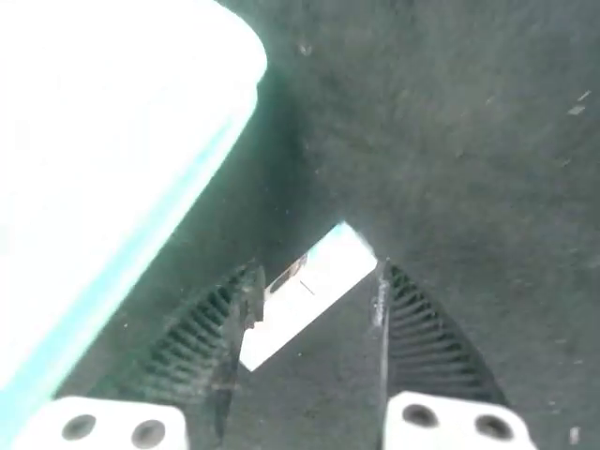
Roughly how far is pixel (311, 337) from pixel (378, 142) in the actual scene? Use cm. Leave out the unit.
8
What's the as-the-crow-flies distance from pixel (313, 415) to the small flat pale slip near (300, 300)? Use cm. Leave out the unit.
5
